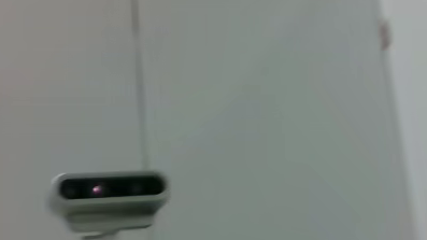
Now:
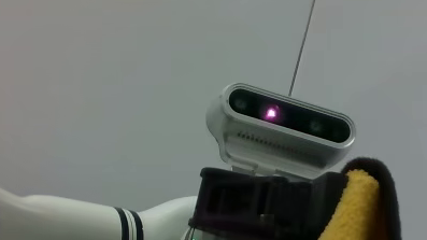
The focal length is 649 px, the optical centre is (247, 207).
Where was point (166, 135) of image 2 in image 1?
[45, 215]
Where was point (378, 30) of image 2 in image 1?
[206, 68]
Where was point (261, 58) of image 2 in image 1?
[112, 121]
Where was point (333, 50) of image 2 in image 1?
[173, 95]
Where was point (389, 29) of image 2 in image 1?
[216, 64]
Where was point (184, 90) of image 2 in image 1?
[50, 170]
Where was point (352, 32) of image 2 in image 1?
[185, 76]
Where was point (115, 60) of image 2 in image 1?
out of view
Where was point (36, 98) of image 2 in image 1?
out of view
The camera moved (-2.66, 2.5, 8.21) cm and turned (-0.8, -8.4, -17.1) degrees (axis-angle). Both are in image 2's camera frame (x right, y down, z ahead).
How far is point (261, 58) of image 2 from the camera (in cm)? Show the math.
Same point in image 1: (112, 121)
Lens distortion: small
Without the rotation = (112, 121) rotated by (0.8, 8.4, 17.1) degrees = (239, 92)
Parallax in y = 92 − 58 = 34 px
Pixels from centre = 92 − 207 = -115 px
Depth = (focal length × move down − pixels from centre × move ahead) / parallax = (649 × 2.5 − (-115) × 8.21) / 34 = (1622.5 − (-944.15)) / 34 = 2566.65 / 34 = 75.5 cm
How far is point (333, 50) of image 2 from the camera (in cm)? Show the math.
Same point in image 1: (173, 95)
Lens distortion: small
Without the rotation = (173, 95) rotated by (0.8, 8.4, 17.1) degrees = (305, 83)
Parallax in y = 83 − 50 = 33 px
Pixels from centre = 83 − 207 = -124 px
Depth = (focal length × move down − pixels from centre × move ahead) / parallax = (649 × 2.5 − (-124) × 8.21) / 33 = (1622.5 − (-1018.04)) / 33 = 2640.54 / 33 = 80.0 cm
